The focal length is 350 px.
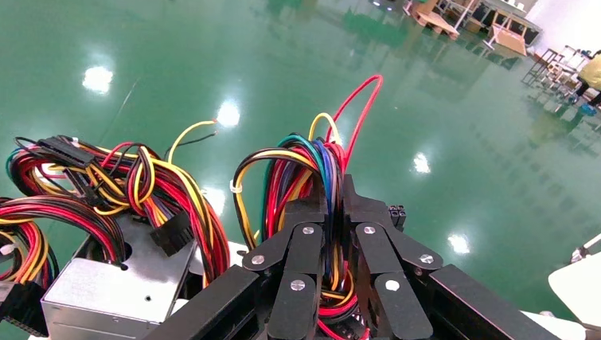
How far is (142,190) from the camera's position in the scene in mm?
223

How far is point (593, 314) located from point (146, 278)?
877 mm

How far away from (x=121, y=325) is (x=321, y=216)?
0.159m

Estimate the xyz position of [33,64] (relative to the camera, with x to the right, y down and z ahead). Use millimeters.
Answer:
(-1332, -529, 1775)

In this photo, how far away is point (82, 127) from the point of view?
5.267 ft

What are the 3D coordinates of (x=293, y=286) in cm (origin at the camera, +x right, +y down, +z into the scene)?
(-0.2, 3.0, 8.8)

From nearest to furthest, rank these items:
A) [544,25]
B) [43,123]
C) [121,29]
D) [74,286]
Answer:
[74,286] → [43,123] → [121,29] → [544,25]

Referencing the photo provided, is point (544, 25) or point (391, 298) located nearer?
point (391, 298)

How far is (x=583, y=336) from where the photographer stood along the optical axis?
438 millimetres

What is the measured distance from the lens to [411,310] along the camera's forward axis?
78 millimetres

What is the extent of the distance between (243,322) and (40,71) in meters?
2.162

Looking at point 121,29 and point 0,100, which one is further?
point 121,29

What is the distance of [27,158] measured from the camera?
0.684 feet

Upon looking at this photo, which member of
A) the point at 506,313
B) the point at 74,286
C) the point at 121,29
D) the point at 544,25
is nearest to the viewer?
the point at 506,313

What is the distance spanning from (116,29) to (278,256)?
8.454 feet

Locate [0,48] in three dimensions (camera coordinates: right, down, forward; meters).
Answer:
(-1.490, -0.605, 1.774)

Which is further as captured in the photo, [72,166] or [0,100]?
[0,100]

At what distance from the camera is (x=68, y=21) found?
211.1 cm

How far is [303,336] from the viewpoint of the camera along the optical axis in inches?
2.86

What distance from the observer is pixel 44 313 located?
197mm

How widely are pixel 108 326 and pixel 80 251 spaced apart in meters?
0.051

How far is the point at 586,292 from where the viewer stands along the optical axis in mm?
743

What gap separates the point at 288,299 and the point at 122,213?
203 mm
